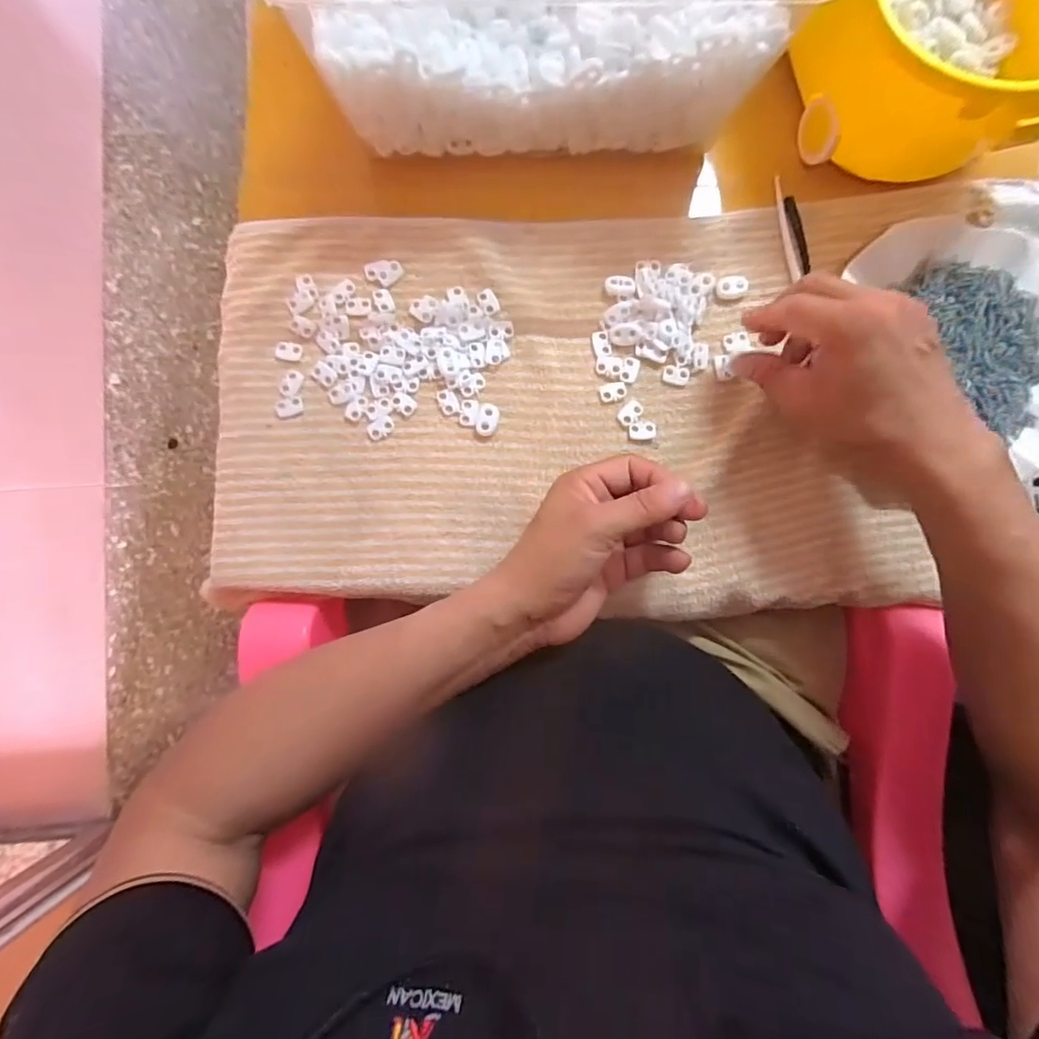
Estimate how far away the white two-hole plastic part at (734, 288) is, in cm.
39.0
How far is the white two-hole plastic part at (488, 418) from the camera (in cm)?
38.0
